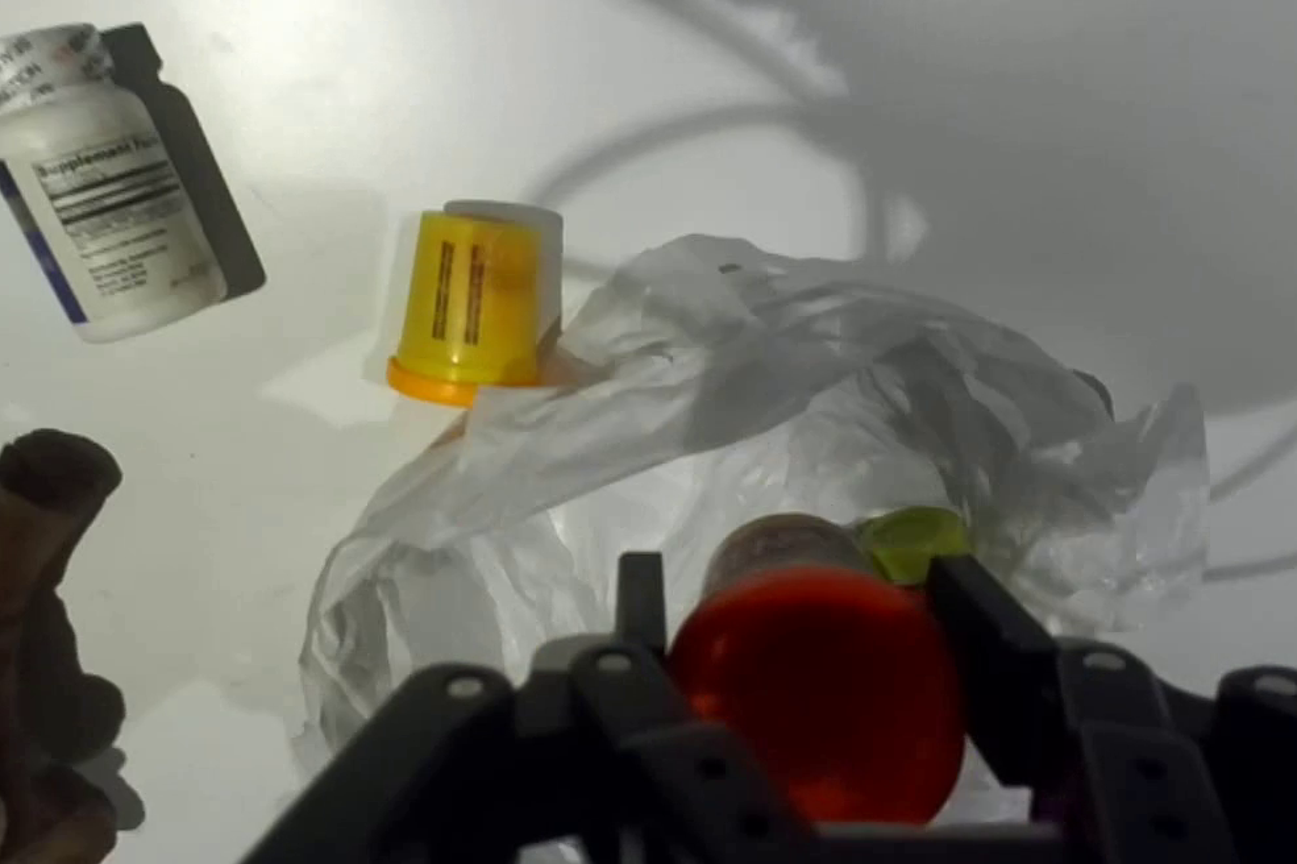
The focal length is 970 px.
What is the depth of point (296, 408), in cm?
34.7
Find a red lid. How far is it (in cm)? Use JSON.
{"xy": [831, 700], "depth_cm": 14.2}
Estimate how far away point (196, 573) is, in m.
0.375
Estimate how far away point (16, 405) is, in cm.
34.2
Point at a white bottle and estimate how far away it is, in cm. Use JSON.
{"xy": [100, 196], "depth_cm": 27.0}
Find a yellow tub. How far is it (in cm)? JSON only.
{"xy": [470, 295], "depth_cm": 29.0}
